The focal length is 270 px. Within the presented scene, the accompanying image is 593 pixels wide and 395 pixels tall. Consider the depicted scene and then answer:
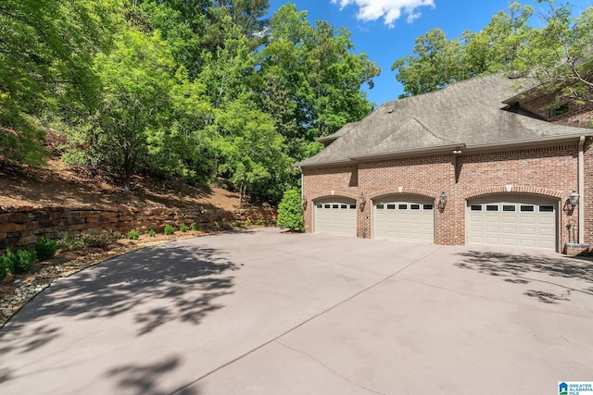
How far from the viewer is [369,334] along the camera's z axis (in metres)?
3.74

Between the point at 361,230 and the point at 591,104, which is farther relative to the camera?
the point at 361,230

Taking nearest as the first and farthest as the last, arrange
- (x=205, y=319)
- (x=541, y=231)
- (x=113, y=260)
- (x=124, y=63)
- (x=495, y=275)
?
(x=205, y=319) < (x=495, y=275) < (x=113, y=260) < (x=541, y=231) < (x=124, y=63)

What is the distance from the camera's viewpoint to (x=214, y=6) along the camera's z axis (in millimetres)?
30469

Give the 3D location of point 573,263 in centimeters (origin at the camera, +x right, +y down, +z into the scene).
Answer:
(846, 201, 819)

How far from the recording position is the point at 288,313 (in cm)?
446

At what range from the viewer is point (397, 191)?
12.6 meters

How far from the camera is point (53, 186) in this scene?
38.7 ft

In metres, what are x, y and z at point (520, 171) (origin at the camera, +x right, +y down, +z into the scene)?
(8.59, -1.00, 10.27)

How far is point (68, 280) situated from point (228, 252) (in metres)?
4.55

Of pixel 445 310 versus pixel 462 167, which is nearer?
pixel 445 310

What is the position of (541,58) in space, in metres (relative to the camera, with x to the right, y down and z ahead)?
(7.29, -4.13, 7.96)

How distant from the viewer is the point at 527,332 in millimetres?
3809

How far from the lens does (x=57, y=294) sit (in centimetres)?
533

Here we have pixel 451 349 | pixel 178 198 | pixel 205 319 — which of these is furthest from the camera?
pixel 178 198

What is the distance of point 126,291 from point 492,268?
9166 millimetres

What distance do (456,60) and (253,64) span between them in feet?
62.9

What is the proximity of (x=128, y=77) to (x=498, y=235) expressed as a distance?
55.7 feet

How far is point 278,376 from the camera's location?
287 centimetres

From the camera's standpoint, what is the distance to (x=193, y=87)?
1460cm

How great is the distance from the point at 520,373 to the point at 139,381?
4.07m

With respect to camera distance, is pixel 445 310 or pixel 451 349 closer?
pixel 451 349

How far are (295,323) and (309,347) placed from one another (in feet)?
2.30
